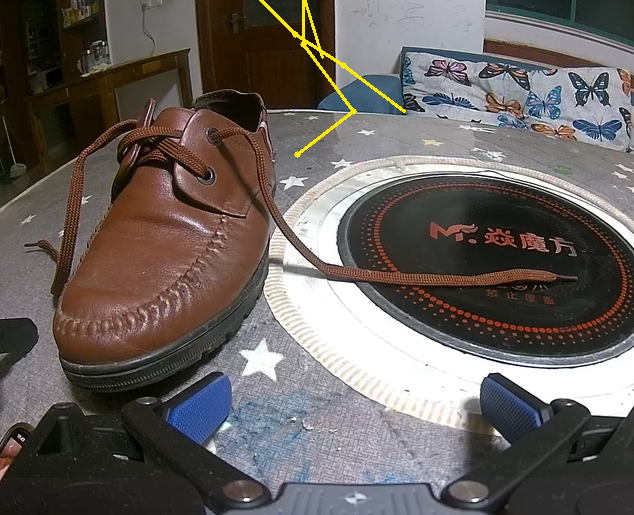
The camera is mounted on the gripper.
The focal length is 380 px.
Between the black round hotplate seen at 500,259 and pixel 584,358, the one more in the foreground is pixel 584,358.
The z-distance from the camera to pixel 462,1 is 1543 millimetres.
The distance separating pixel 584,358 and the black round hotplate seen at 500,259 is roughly 91 millimetres.
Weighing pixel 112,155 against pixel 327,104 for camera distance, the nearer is pixel 112,155.
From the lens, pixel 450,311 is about 192 millimetres away.
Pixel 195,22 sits 2014 millimetres from the camera.
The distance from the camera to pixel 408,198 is 306 millimetres.
